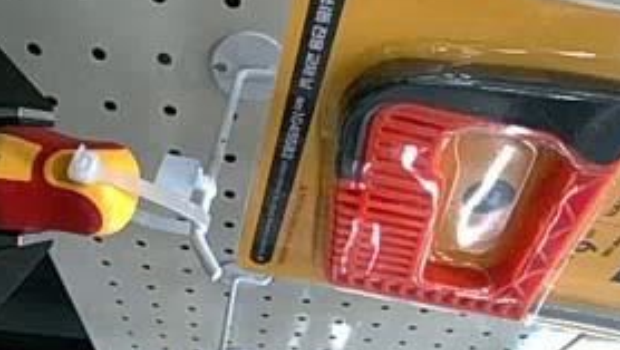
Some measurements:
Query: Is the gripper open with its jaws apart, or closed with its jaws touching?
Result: Open, jaws apart
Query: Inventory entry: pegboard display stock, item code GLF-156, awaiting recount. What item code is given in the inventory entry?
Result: GLF-156
Query: Check if the package near (378, 212) is closer to camera than the point near (10, 179). Write 1 for yes and 0 for no.
Result: 0
Query: How far away does the spot at (155, 96) sit from the point where this was shot (cm)? Use a full sentence.
Result: The spot at (155, 96) has a depth from the camera of 21.8 cm.
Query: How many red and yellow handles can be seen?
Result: One
Query: camera to the spot at (328, 21) distance pls
(Unit: cm) Use a full sentence.
Result: The range from the camera to the spot at (328, 21) is 11.9 cm.
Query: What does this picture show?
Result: A perforated pegboard display with hooks, a red and black item in clear plastic packaging, and a red and yellow handle held by a tie at the left.
